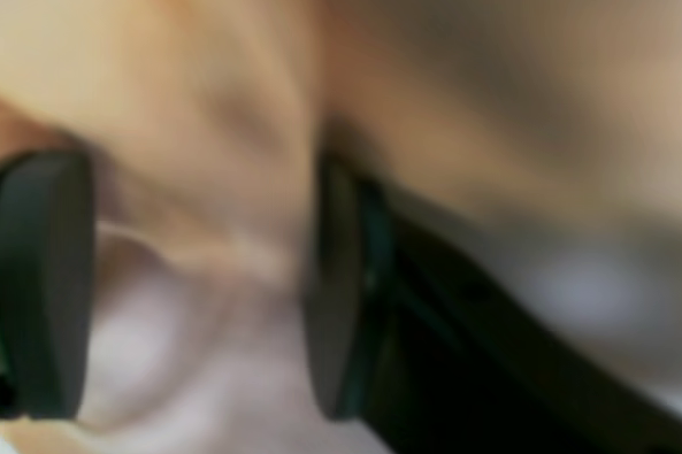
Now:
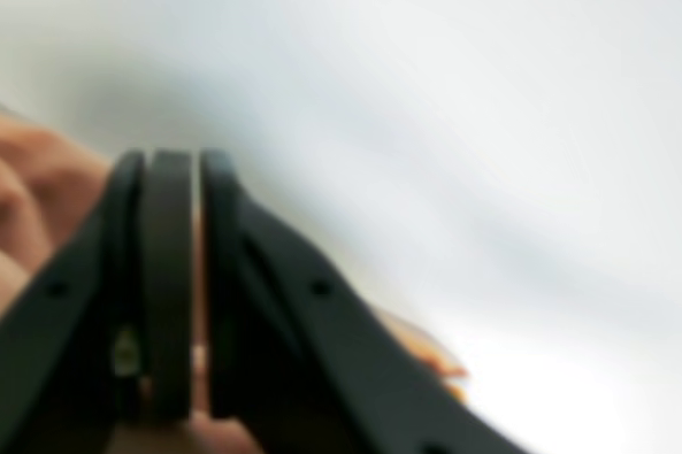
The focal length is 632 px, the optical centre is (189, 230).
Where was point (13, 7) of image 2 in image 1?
out of view
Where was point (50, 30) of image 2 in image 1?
out of view
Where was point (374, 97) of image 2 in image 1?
out of view
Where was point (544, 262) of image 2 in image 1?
out of view
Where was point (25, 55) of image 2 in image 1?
out of view
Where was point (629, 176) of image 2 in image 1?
out of view
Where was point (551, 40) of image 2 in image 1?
out of view
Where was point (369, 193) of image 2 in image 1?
out of view
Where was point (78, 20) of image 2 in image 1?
out of view
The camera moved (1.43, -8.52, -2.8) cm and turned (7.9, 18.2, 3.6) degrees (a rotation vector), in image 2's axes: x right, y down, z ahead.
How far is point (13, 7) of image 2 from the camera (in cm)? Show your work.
Same point in image 1: out of view, so can't triangulate
Estimated depth ≈ 12.2 cm
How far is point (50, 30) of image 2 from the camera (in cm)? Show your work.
Same point in image 1: out of view, so can't triangulate
Estimated depth ≈ 12.0 cm
